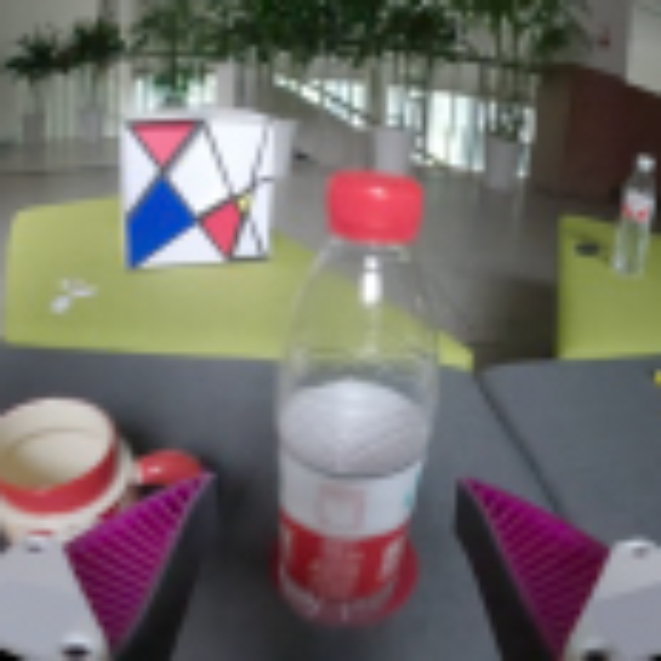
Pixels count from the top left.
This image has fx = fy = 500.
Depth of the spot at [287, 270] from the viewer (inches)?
Its depth is about 27.6 in.
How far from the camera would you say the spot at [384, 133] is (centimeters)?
352.9 cm from the camera.
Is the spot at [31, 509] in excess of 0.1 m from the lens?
Yes
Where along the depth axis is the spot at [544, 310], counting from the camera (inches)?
I'd say 64.1 in.
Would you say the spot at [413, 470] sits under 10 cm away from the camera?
No
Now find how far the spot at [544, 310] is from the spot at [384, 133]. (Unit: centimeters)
239.1 cm
